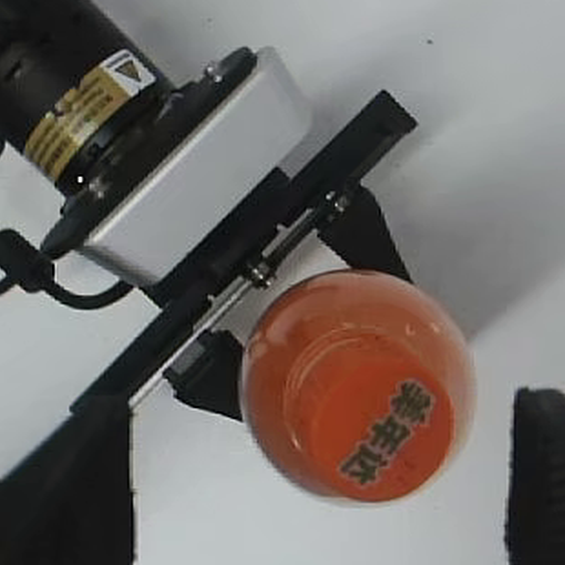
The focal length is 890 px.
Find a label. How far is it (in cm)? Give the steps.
Location: (119, 79)
Endpoints: (34, 164), (137, 60)
Span in the image = √((137 − 34)² + (164 − 60)²) = 146 px
Physical span ≈ 4.9 cm
Distance from the camera = focal length × physical span / span in the image = 890 × 4.9 / 146 = 29.9 cm
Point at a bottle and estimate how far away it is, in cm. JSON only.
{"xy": [358, 367], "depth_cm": 17.0}
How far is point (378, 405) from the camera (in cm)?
16.9
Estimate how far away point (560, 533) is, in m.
0.099
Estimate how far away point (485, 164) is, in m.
0.406
